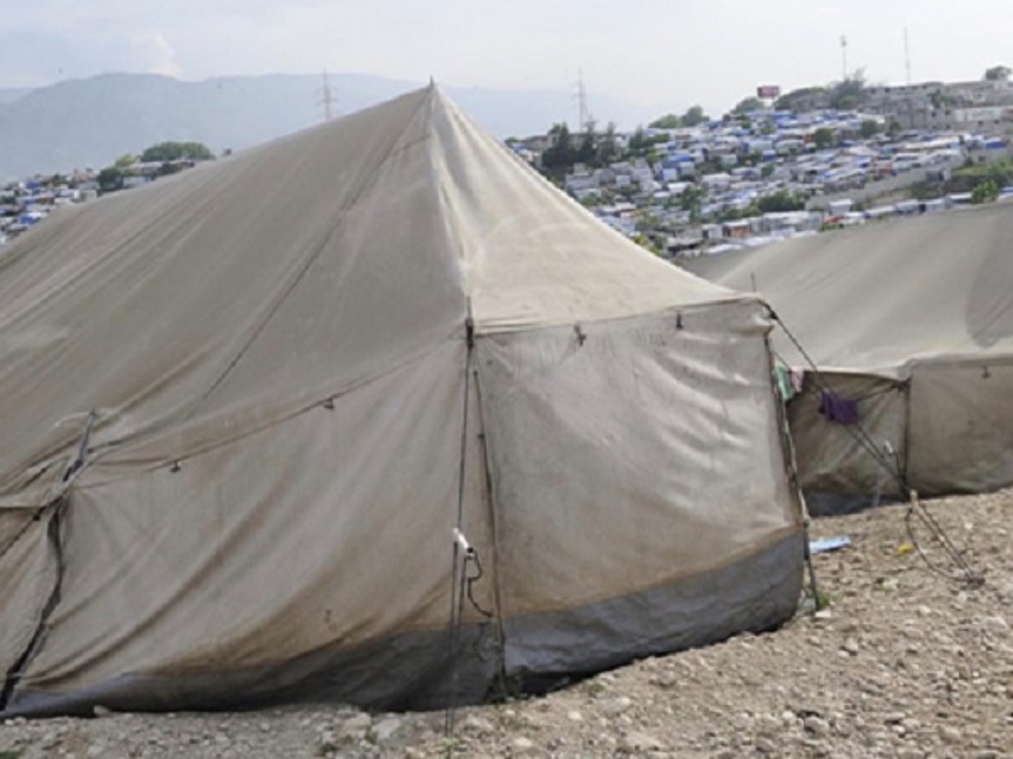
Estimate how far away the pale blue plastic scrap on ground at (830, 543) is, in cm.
758.2
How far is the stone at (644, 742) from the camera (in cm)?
459.8
